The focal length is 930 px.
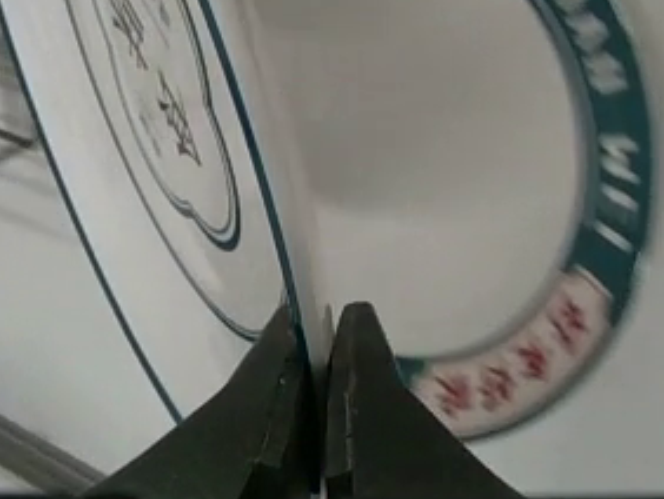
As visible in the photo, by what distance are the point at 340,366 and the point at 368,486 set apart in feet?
0.117

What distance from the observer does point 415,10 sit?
0.811 feet

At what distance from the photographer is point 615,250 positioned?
8.86 inches

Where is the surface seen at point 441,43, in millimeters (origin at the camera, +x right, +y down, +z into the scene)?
(29, -55, 245)

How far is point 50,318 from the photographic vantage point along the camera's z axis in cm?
41.8

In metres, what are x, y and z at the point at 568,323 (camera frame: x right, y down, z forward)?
(0.061, 0.019, 0.239)

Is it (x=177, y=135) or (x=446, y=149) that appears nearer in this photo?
(x=177, y=135)

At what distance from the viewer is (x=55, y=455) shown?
0.451 meters

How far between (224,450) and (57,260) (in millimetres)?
330

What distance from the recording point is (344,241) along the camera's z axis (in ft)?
0.939

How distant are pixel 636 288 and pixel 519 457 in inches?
2.70

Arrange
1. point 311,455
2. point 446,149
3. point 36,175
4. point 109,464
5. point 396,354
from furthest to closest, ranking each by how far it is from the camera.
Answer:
point 109,464, point 36,175, point 396,354, point 446,149, point 311,455

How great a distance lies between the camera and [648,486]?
250 mm

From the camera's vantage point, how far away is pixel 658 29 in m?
0.212

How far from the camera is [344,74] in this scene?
26.9 cm

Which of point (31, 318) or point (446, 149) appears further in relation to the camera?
point (31, 318)

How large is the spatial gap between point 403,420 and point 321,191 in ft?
0.639

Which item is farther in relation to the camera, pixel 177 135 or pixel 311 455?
pixel 177 135

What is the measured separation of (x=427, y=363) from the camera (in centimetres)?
27.7

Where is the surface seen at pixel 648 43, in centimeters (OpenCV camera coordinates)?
(7.5, -4.8, 21.4)

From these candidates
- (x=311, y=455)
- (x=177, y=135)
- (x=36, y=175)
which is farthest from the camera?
(x=36, y=175)

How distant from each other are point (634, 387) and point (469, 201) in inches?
2.58
